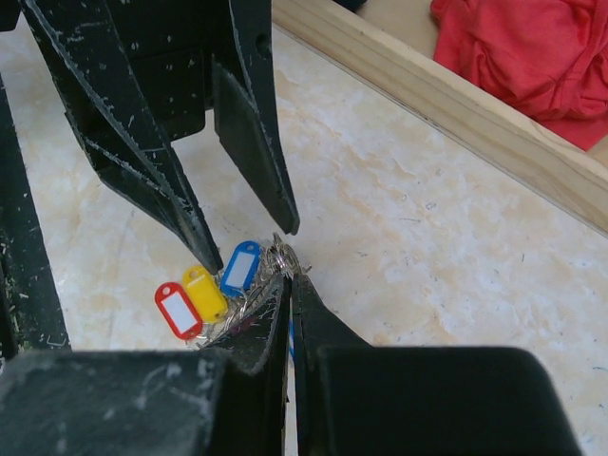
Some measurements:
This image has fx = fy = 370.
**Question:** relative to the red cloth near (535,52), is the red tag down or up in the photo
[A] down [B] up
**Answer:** [A] down

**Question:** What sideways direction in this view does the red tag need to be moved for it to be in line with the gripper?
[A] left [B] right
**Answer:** [B] right

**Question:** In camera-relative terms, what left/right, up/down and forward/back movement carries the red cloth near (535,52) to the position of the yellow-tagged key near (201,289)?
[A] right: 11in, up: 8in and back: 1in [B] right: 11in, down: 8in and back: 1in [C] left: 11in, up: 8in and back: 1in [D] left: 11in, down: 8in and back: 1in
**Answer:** [D] left: 11in, down: 8in and back: 1in

